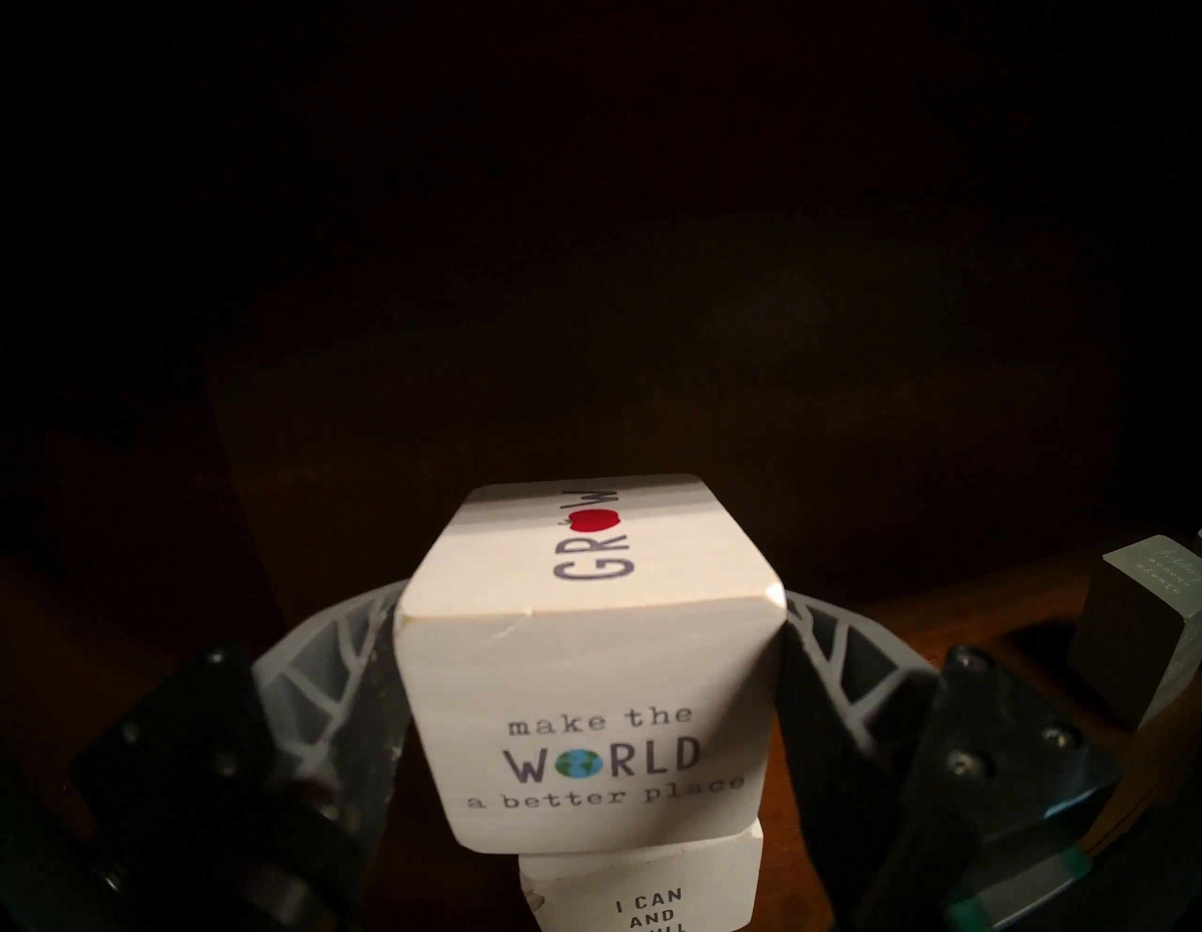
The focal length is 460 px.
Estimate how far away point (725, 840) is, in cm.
11.9
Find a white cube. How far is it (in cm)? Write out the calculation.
Position in the image: (584, 664)
Endpoints: (409, 703), (779, 632)
Size in pixels = sqrt((779 - 409)**2 + (703 - 632)**2) = 377 px
Actual size ~ 7.3 cm
Depth = focal length * actual size / size in pixels = 460 * 7.3 / 377 = 8.9 cm
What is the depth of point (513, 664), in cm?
8.2
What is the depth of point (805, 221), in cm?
29.1
